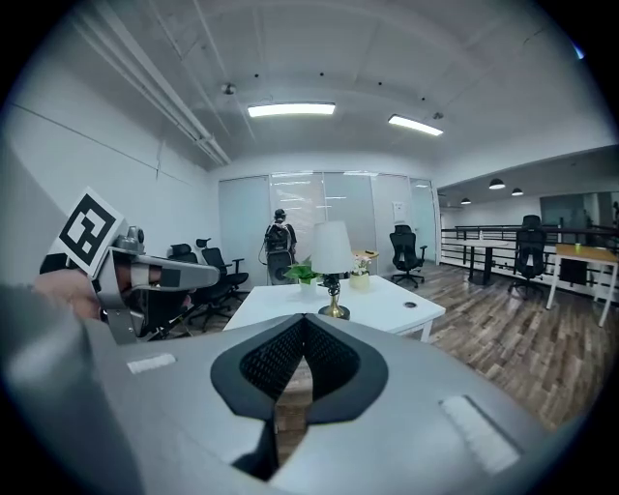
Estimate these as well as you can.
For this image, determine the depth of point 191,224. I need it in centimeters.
204.4 centimeters
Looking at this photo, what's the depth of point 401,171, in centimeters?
284.4 centimeters
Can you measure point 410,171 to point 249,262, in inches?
163.7 inches
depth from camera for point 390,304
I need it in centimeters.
58.3 centimeters
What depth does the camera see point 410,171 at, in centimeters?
285.8 centimeters
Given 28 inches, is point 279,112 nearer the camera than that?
nope
